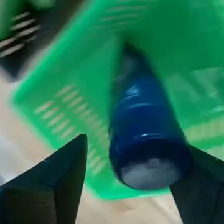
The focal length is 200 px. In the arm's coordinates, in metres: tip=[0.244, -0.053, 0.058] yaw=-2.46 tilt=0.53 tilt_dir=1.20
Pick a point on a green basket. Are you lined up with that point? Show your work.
Green basket: at (60, 106)
Going straight down, the gripper lands at: (160, 93)
Offset right in the picture ≈ -0.076 m
Offset up in the picture ≈ -0.019 m
Picture right, in the arm's axes = (cos(yaw), sin(yaw)) = (cos(-2.46), sin(-2.46)) = (-0.777, -0.630)
Picture up, in the arm's axes = (-sin(yaw), cos(yaw)) = (0.630, -0.777)
Move = offset right × picture right + offset up × picture up = -0.076 × (-0.777, -0.630) + (-0.019) × (0.630, -0.777) = (0.047, 0.063) m
Goal = tip + move = (0.244, -0.053) + (0.047, 0.063) = (0.291, 0.010) m
Distance to move = √(0.047² + 0.063²) = 0.079 m
Lined up (within 0.02 m)? 0.079 ≥ 0.02, so no
